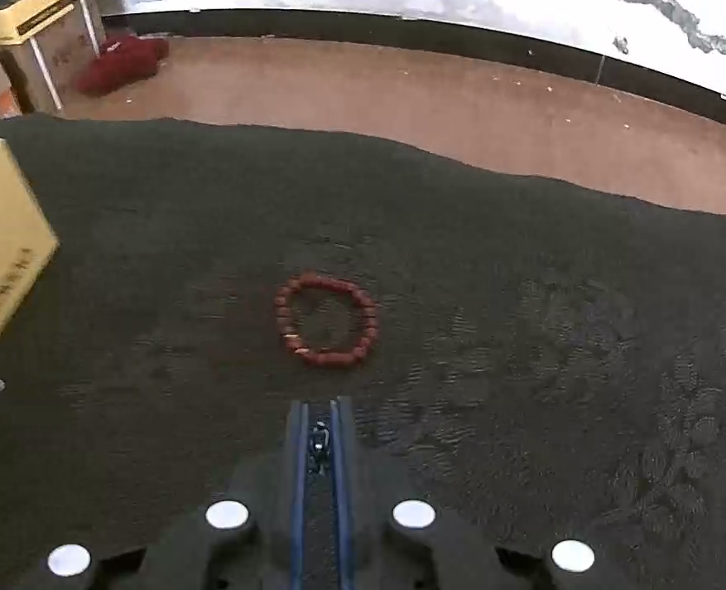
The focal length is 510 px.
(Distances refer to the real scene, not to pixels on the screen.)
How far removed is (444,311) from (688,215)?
269 mm

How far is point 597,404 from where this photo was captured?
0.283m

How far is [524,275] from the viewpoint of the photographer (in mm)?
341

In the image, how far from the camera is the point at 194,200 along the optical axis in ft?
1.250

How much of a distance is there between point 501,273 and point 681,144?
129.3cm

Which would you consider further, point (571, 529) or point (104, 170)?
point (104, 170)

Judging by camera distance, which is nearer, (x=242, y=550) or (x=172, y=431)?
(x=242, y=550)

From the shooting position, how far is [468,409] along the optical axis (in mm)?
282

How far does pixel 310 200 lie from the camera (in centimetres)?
38.1

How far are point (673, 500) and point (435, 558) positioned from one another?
0.856ft

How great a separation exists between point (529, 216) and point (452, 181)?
0.224ft

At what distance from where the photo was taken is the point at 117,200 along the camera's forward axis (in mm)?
381

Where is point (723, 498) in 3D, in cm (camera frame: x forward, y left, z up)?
(24.1, -23.0, -12.6)

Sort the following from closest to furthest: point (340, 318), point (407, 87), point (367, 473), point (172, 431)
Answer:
point (367, 473)
point (172, 431)
point (340, 318)
point (407, 87)

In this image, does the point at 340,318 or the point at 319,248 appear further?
the point at 319,248

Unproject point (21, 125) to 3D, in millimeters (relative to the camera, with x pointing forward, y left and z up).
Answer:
(467, 391, 198)

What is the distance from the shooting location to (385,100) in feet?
4.148

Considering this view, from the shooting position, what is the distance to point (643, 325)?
31.8cm

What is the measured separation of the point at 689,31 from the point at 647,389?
1.436 metres

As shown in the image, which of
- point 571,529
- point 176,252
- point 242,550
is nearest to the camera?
point 242,550

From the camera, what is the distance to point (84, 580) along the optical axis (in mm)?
58

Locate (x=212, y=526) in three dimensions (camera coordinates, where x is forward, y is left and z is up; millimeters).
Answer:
(74, 24, -38)

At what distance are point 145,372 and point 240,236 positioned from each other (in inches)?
4.78
